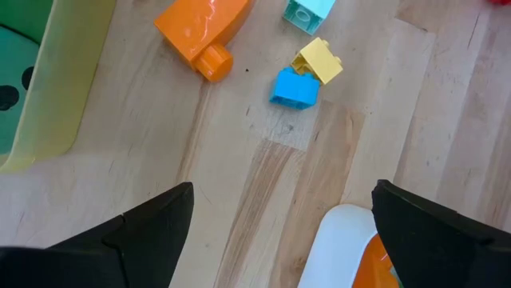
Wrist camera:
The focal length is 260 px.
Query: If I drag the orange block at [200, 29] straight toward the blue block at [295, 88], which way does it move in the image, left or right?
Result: Right.
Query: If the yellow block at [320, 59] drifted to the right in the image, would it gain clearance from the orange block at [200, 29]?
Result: Yes.
